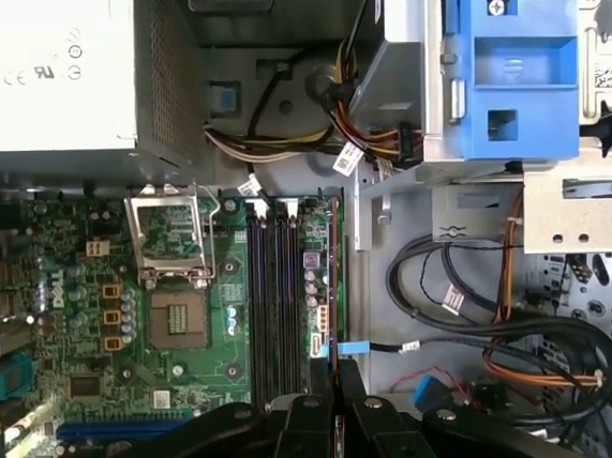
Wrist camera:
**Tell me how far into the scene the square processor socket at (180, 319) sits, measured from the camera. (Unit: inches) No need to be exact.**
12 in

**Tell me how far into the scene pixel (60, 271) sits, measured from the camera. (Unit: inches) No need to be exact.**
12 in

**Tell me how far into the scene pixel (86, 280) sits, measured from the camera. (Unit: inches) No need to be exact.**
12 in

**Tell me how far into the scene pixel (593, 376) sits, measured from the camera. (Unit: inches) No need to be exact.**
9 in

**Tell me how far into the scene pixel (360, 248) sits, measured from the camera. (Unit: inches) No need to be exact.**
12 in

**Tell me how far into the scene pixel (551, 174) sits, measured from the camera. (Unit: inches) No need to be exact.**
6 in

